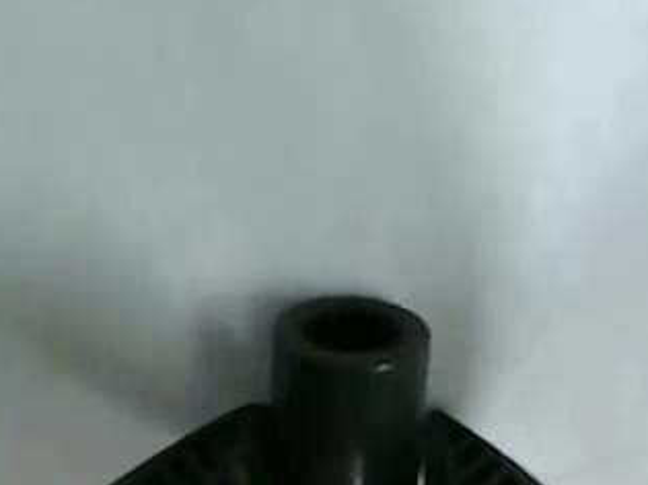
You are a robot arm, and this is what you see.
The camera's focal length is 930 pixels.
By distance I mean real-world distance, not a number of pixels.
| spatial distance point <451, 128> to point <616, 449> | 59 millimetres. |
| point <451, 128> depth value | 123 millimetres. |
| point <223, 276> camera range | 132 millimetres. |
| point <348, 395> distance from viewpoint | 114 millimetres. |
